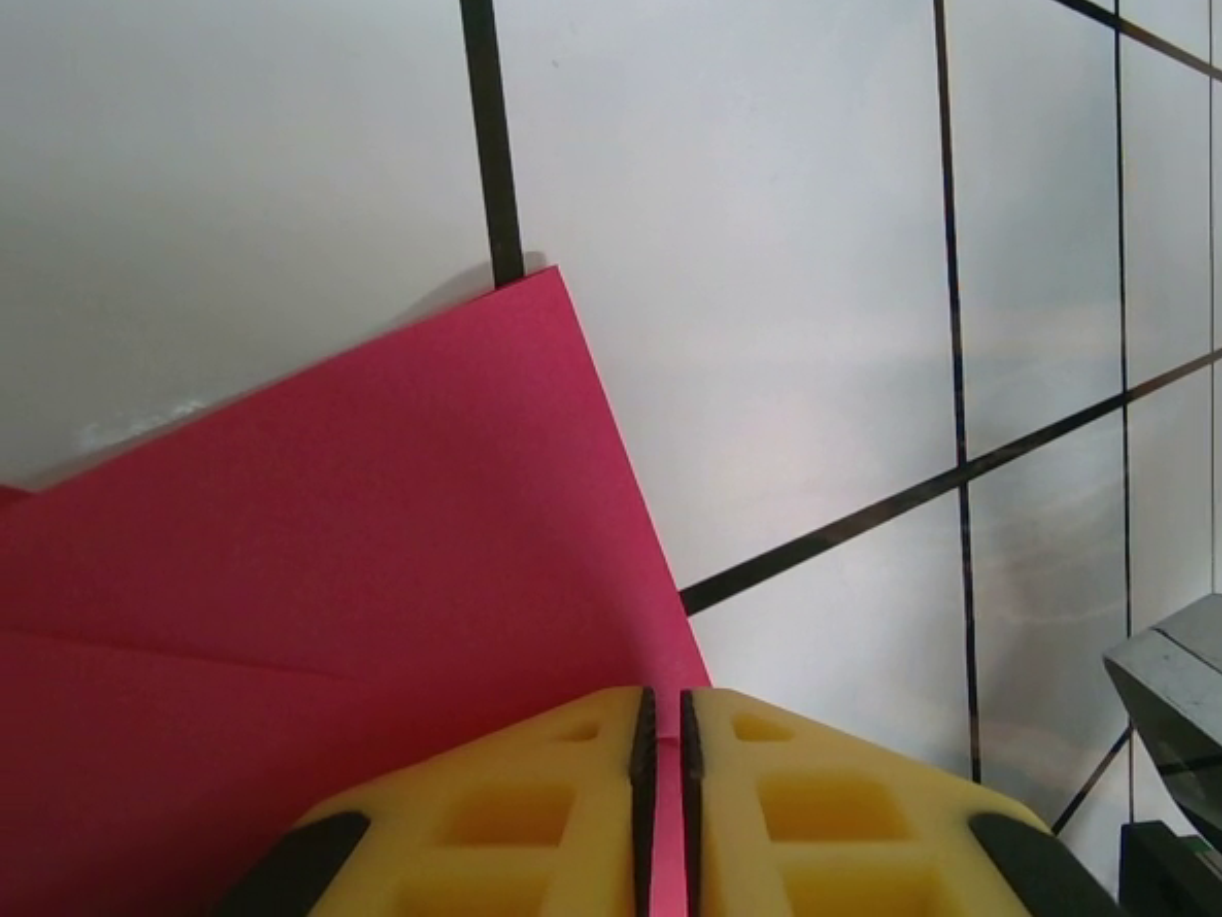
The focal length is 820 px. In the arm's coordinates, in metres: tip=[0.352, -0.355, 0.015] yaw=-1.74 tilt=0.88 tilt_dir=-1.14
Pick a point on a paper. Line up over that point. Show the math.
Paper: at (353, 610)
Going straight down, the gripper lands at: (638, 713)
Error right in the image ≈ -0.036 m
Error up in the image ≈ 0.018 m
Image right, in the arm's axes = (cos(yaw), sin(yaw)) = (cos(-1.74), sin(-1.74)) = (-0.168, -0.986)
Image up, in the arm's axes = (-sin(yaw), cos(yaw)) = (0.986, -0.168)
Move = error right × image right + error up × image up = -0.036 × (-0.168, -0.986) + 0.018 × (0.986, -0.168) = (0.024, 0.032) m
Target = tip + move = (0.352, -0.355) + (0.024, 0.032) = (0.376, -0.323) m
Length of the move = √(0.024² + 0.032²) = 0.040 m
Lined up already (within 0.02 m)? 0.040 ≥ 0.02, so no
